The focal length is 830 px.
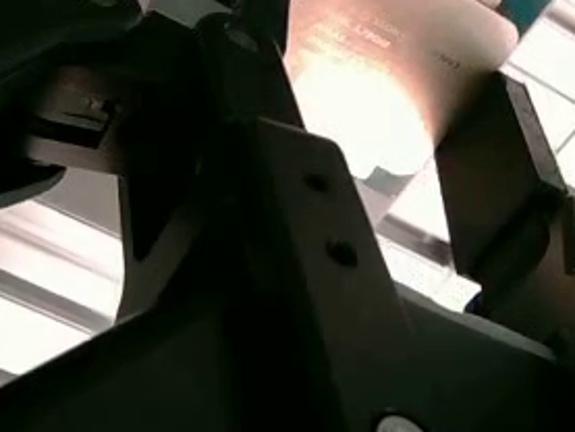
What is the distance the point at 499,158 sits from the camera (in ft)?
0.472

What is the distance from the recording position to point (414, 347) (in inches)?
3.05

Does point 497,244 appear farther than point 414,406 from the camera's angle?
Yes

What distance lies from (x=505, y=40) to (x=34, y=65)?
8.7cm

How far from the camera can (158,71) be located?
0.370 ft

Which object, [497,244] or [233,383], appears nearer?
[233,383]

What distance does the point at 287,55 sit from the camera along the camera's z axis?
0.150m

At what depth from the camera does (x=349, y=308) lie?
0.077 m

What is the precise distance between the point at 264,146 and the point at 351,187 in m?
0.011

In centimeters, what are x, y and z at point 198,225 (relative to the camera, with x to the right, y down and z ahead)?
(-1.0, 0.1, 9.7)

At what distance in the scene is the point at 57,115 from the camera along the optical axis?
11.1 cm

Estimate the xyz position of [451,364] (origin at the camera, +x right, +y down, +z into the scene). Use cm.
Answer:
(1.7, 1.5, 8.6)

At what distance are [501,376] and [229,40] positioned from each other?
0.059m

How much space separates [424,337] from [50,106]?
0.058m

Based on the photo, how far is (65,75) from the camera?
10.6cm

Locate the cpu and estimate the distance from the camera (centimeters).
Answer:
[397, 57], 15.0 centimeters

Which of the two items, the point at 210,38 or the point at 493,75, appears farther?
the point at 493,75

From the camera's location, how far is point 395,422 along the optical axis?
0.070 meters
